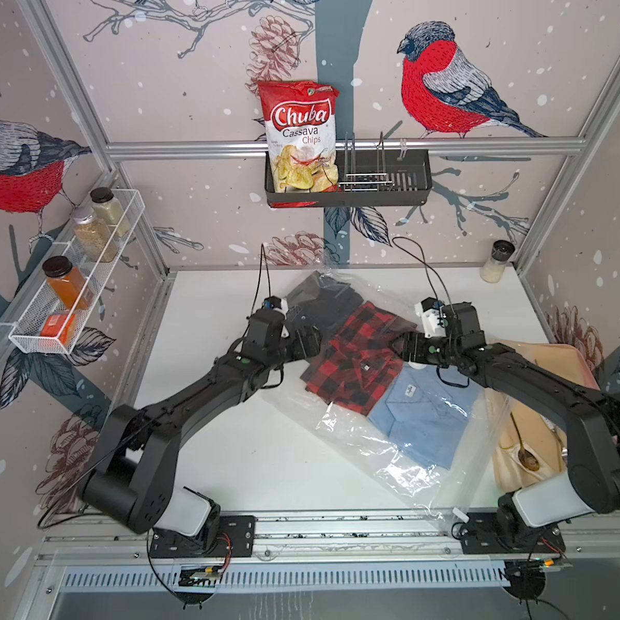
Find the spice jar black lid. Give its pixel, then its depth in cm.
(100, 195), 81.7 cm
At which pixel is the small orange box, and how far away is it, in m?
(55, 326), 0.682 m
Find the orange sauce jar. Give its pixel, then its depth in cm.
(64, 279), 67.0 cm
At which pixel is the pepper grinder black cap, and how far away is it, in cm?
(501, 251), 111.6 cm
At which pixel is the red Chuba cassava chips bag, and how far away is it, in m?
(299, 118), 0.831 m
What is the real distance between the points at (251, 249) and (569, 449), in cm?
100.7
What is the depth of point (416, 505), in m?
0.777
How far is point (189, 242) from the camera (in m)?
1.218
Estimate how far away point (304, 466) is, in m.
0.837
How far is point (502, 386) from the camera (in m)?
0.619
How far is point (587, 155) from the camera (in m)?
0.952
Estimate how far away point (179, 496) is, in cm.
55.6
